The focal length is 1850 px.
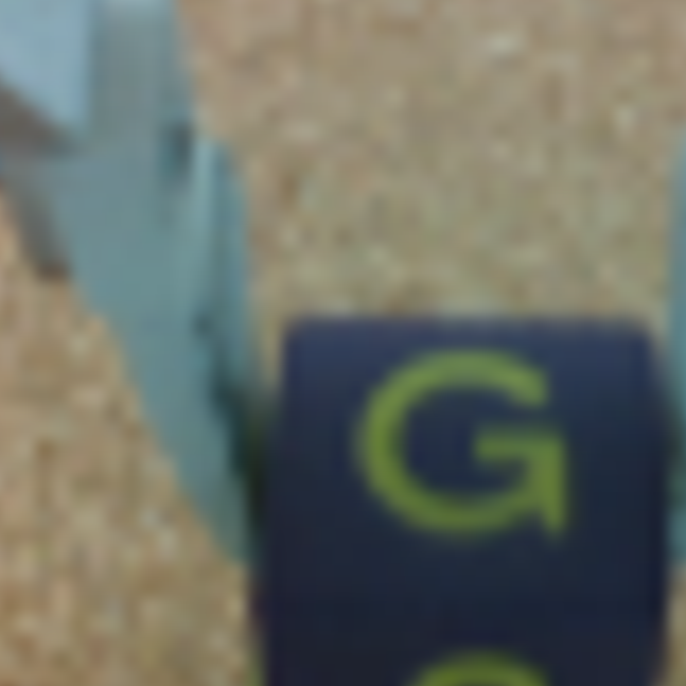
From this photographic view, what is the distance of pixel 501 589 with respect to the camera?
149 millimetres

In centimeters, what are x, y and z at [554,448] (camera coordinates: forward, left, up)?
(15.9, -1.8, -0.9)

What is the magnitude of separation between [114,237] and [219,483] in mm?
27

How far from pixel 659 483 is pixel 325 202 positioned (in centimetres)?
14.2

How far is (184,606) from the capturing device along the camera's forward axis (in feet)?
0.779

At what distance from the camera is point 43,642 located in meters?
0.235

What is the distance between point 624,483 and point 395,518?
0.78 inches

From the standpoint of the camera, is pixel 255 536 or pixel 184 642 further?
pixel 184 642

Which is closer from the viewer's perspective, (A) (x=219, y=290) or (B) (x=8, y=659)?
(A) (x=219, y=290)

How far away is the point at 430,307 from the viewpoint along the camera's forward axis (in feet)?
0.904

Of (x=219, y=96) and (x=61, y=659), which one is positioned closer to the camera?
(x=61, y=659)

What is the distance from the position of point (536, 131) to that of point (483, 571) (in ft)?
0.538

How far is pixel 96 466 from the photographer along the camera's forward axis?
25.6cm

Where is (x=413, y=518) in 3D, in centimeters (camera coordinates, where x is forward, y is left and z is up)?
(15.4, -0.6, -1.5)

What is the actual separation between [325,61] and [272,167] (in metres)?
0.029

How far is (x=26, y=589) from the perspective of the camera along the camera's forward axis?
241mm

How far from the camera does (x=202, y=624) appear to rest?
0.773 ft

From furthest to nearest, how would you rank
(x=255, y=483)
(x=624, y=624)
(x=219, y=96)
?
1. (x=219, y=96)
2. (x=255, y=483)
3. (x=624, y=624)

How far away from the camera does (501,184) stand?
11.61 inches

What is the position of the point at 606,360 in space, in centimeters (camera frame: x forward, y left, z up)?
(16.8, -2.4, -0.2)

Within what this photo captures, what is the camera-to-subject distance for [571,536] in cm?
15.2

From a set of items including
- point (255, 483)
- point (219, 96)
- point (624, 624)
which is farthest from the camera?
point (219, 96)
